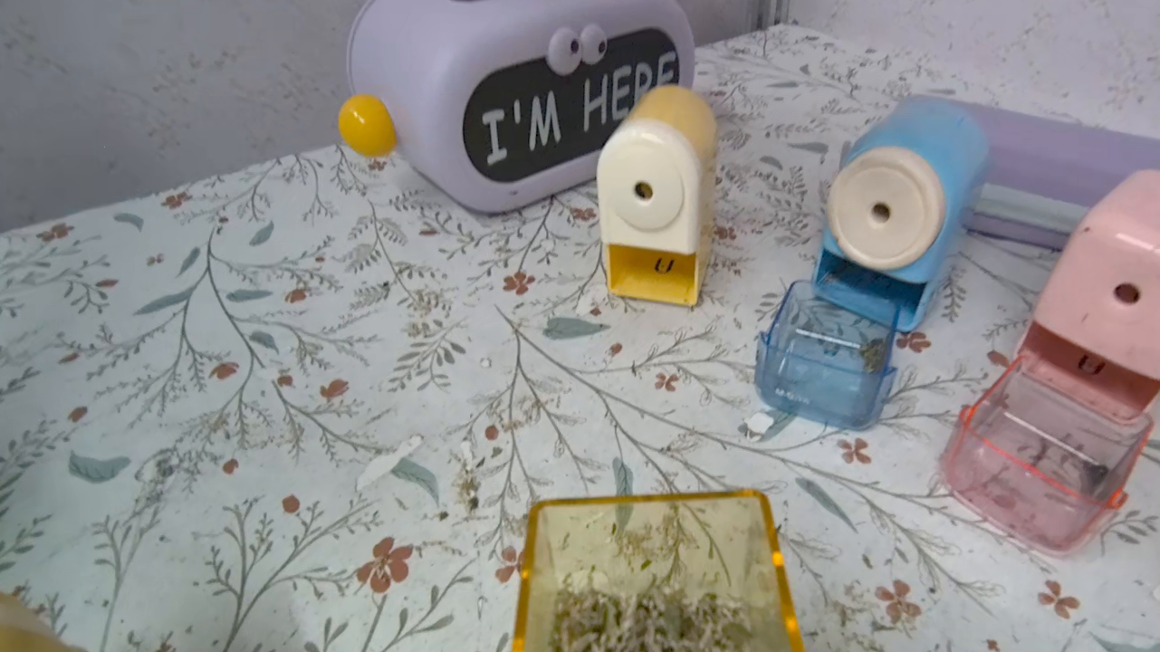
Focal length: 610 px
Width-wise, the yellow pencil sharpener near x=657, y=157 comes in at 5.3 centimetres.
